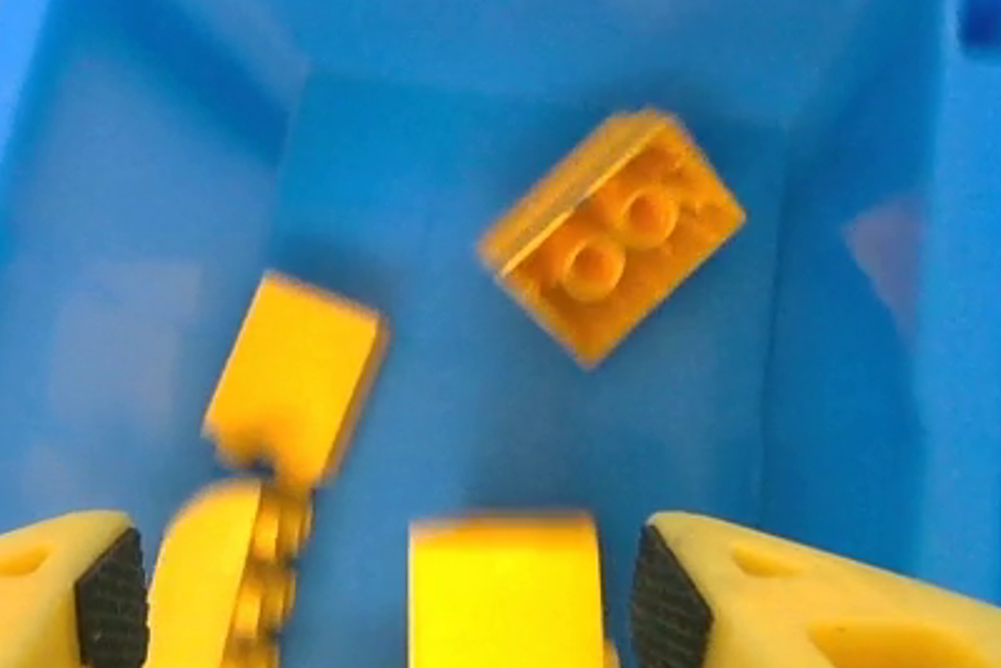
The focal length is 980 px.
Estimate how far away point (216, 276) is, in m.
0.230
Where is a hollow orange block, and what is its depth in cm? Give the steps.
Position in the image: (634, 208)
Edge pixels: (529, 309), (698, 149)
Size in pixels = √((698 − 529)² + (309 − 149)²) = 233 px
True size ≈ 4.8 cm
Depth = focal length × true size ÷ size in pixels = 980 × 4.8 ÷ 233 = 20.2 cm
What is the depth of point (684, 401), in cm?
22.3
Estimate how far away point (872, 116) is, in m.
0.160
